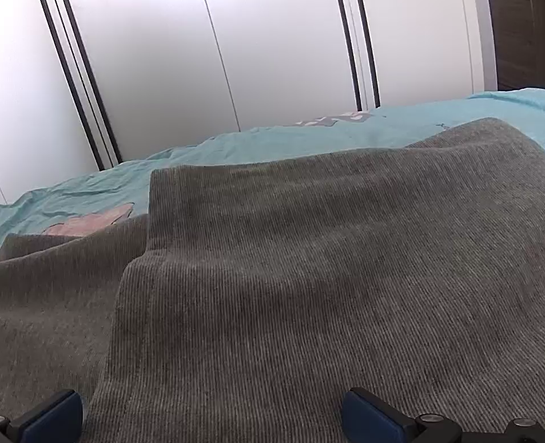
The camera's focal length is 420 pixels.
Of the pants at (319,279) and point (467,36), which one is farther from the camera? Answer in JSON.

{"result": "point (467,36)"}

What's the straight distance from point (239,292) over to the bedsheet at (90,188) (feet)? Answer in JSON.

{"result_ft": 1.3}

Does point (533,130) lie farther from the camera than the bedsheet at (90,188)? Answer in JSON.

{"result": false}

Measure the pants at (319,279) to point (426,13), straight line. (Unit: feet) Answer in JSON.

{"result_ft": 4.5}

Tell me how far into the scene point (190,138) sits, measured from the camera. (Unit: feet) Answer in JSON.

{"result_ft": 4.5}

